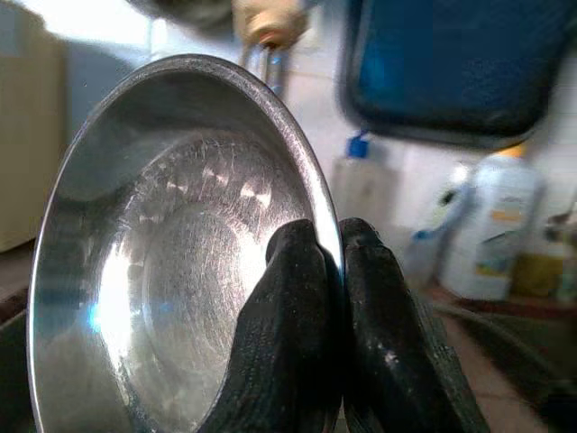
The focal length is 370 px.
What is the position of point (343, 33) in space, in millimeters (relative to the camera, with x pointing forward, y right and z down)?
(513, 78, -251)

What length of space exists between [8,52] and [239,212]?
0.407 m

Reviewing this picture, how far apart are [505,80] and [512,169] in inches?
4.50

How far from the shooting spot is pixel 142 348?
175 mm

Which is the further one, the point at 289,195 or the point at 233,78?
the point at 289,195

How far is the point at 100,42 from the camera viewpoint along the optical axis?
516mm

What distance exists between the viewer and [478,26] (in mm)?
432

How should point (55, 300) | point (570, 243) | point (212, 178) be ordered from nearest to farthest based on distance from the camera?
point (212, 178)
point (55, 300)
point (570, 243)

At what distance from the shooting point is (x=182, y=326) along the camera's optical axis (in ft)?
0.530

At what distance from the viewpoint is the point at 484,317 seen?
49.0 centimetres

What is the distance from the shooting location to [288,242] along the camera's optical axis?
0.079m

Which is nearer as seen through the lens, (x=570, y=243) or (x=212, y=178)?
(x=212, y=178)

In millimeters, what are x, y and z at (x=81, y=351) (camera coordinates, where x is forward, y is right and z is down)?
(178, -102, 70)

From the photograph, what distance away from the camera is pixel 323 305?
66mm

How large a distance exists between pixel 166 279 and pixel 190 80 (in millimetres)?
92

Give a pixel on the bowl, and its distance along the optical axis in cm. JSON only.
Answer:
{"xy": [170, 262], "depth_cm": 17.1}

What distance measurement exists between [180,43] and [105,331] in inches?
17.77

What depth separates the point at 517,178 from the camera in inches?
18.83
